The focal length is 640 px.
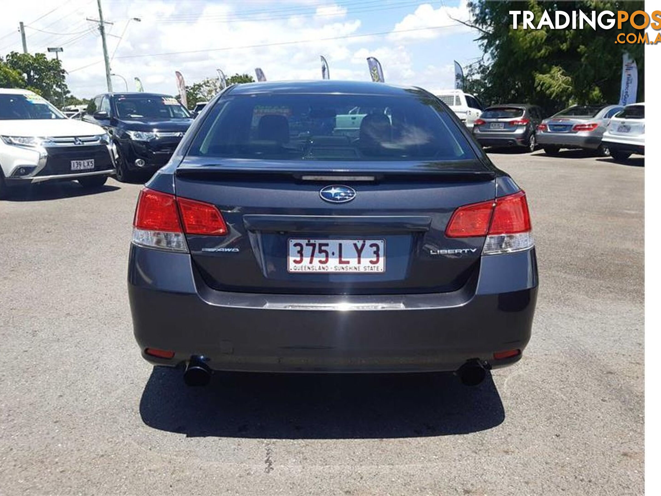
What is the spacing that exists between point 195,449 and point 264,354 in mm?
569

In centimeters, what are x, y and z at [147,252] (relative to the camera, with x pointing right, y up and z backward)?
(-80, -2, -277)

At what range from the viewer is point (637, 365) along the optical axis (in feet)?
12.5

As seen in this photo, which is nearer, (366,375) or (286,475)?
(286,475)

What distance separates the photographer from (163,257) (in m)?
2.73

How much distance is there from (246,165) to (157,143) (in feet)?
30.7

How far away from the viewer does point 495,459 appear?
110 inches

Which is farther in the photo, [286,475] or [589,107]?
[589,107]

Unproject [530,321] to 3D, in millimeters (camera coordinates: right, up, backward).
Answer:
(895, -328, -2891)

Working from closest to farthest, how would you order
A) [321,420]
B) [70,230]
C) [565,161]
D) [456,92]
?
[321,420], [70,230], [565,161], [456,92]

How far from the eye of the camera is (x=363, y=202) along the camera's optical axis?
2674 millimetres

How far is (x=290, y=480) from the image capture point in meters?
2.61

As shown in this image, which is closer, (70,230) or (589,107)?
(70,230)

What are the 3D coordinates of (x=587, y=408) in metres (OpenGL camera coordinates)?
(1.29, -0.81, -3.27)

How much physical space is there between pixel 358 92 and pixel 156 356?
190cm

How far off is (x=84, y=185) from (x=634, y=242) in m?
9.09

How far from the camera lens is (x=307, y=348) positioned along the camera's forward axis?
2.67 meters

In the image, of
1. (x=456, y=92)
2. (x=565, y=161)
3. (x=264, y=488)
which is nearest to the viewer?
(x=264, y=488)

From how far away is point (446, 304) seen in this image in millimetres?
2714

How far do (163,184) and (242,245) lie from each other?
47cm

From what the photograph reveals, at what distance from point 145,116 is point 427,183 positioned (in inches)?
425

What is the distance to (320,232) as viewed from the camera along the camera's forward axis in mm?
2664

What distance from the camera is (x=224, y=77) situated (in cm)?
4327
